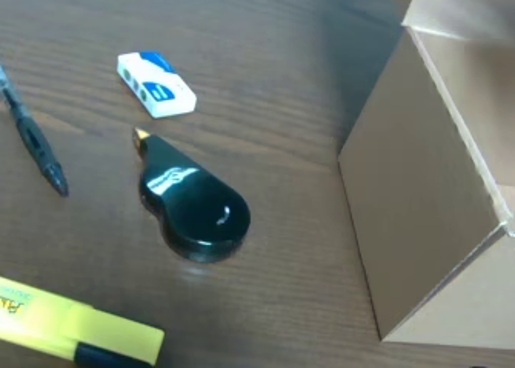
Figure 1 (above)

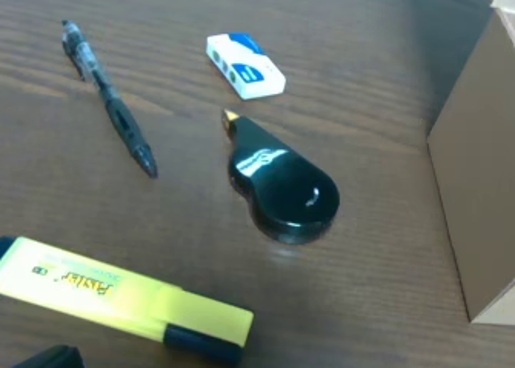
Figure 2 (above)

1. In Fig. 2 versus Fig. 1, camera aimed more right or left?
Left
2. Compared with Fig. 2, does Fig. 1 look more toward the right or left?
Right
